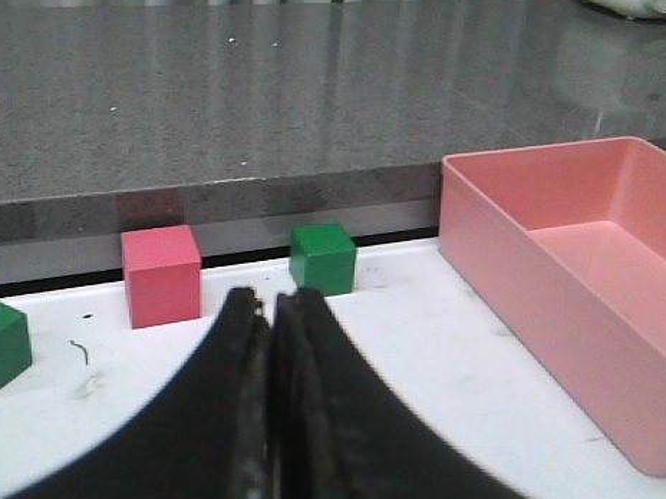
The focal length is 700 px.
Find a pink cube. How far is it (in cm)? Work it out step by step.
Position in the image: (161, 257)
Edges: (157, 228), (169, 322)
Apparent size = √((169 - 157)² + (322 - 228)²) = 95 px
True size ≈ 8.2 cm
Depth = focal length · true size / apparent size = 700 · 8.2 / 95 = 60.4 cm
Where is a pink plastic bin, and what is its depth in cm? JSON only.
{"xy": [599, 245], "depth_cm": 74.5}
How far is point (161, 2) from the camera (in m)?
1.187
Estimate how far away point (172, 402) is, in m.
0.082
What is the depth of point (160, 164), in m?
0.663
